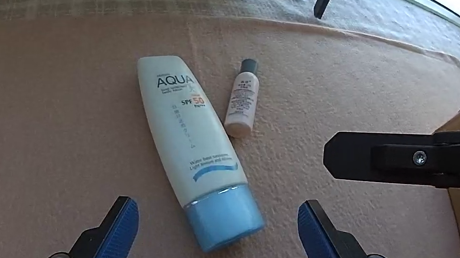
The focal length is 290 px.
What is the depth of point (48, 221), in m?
0.150
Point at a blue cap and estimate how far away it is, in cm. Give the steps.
Location: (228, 214)
Edges: (213, 192), (235, 241)
Size in pixels = sqrt((235 - 213)^2 + (241 - 192)^2) = 54 px
Actual size ≈ 3.0 cm
Depth = focal length * actual size / size in pixels = 290 * 3.0 / 54 = 16.1 cm
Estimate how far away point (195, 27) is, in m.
0.272
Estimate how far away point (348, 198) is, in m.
0.221
